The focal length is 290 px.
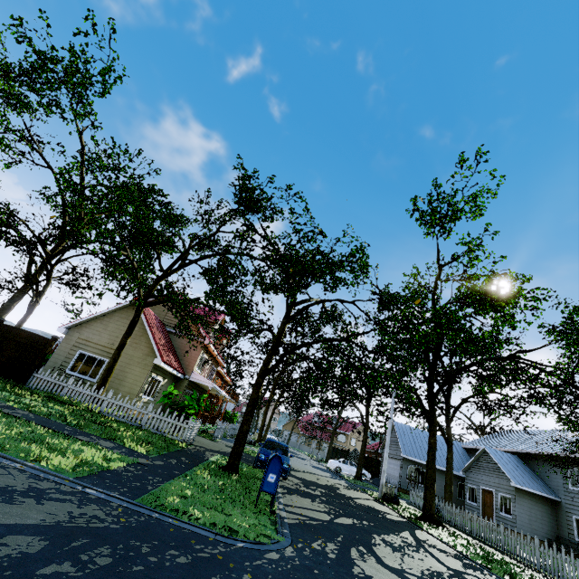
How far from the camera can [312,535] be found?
6832 millimetres

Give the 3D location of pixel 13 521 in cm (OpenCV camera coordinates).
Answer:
(-332, 279, 348)

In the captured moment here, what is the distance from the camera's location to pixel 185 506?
569 cm

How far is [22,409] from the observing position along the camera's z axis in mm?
9352

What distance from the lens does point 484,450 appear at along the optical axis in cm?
2575

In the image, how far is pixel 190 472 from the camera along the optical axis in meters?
8.70

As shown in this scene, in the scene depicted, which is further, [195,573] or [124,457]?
[124,457]

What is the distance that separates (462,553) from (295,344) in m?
9.63

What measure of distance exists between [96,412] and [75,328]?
8.02m

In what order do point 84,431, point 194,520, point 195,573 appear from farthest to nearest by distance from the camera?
point 84,431
point 194,520
point 195,573

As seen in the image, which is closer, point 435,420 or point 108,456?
point 108,456

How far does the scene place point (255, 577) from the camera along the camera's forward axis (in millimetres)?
4047

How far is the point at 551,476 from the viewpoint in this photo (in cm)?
2236

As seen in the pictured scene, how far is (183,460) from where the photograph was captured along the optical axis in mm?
9945

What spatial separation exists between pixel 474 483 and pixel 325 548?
1091 inches

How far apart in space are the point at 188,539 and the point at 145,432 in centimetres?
884

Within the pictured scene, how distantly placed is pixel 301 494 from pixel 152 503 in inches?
318

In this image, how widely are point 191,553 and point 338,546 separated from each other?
411 centimetres

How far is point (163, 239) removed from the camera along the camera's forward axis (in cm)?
1911

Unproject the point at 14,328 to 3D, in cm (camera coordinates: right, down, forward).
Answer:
(-1357, 195, 1431)

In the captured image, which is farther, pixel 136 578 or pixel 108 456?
pixel 108 456

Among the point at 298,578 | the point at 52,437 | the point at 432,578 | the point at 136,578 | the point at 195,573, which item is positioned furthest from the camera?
the point at 52,437

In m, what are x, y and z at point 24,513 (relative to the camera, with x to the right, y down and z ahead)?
(-3.41, 2.89, 3.73)
